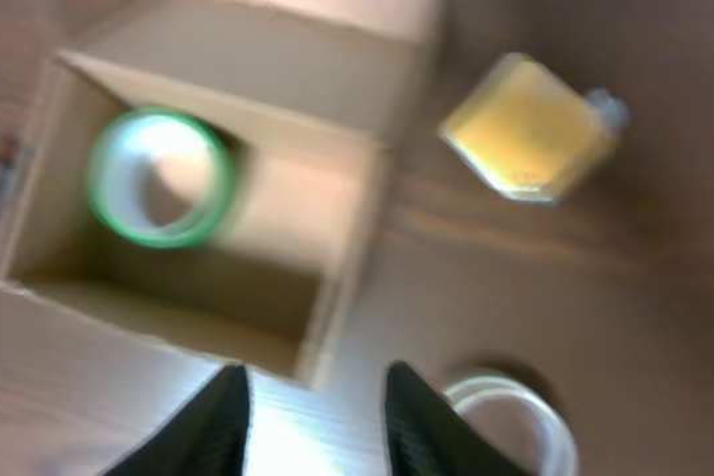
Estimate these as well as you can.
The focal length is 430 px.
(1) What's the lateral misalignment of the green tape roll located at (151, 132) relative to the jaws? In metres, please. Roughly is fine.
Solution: 0.11 m left
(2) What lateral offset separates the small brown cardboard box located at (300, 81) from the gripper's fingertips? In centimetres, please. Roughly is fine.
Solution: 1 cm left
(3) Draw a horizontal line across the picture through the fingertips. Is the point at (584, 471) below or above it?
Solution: below
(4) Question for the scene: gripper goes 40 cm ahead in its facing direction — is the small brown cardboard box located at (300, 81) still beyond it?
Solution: no
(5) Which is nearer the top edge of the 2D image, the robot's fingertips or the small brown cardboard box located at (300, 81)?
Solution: the small brown cardboard box located at (300, 81)
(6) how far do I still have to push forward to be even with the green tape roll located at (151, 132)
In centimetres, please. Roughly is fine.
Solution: around 22 cm
